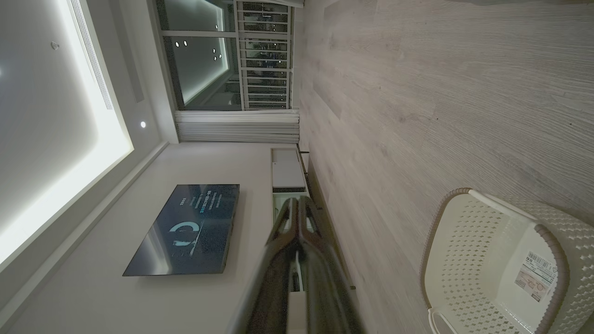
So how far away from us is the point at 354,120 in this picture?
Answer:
~140 cm.
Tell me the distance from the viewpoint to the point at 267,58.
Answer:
~418 cm.
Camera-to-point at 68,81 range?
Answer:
~268 cm.
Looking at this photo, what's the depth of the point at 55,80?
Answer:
~253 cm.
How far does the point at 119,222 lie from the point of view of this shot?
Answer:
~236 cm.
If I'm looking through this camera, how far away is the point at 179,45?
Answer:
~416 cm.
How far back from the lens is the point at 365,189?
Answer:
~127 cm.
